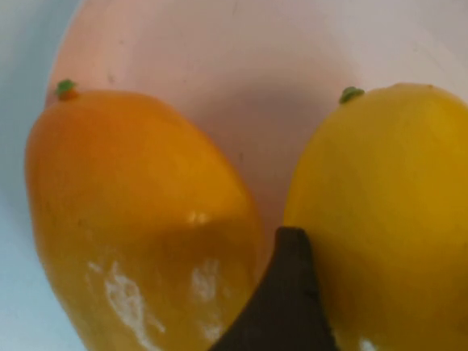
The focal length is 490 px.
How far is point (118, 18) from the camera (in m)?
0.177
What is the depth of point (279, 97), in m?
0.180
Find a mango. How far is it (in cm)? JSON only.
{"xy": [146, 222], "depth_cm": 13.5}
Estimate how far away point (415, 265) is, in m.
0.092
